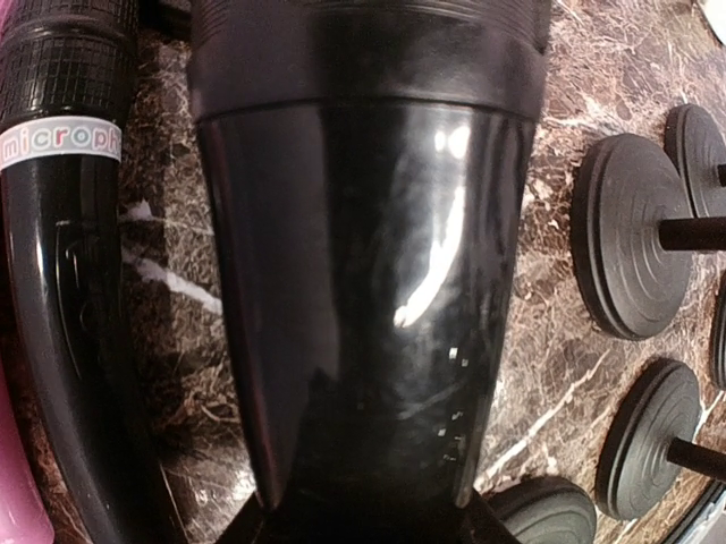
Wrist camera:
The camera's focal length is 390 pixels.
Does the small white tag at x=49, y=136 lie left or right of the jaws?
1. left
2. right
1.
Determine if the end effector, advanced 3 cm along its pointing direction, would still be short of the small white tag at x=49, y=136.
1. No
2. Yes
1.
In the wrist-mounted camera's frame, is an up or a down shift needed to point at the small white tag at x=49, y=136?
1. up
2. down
1.
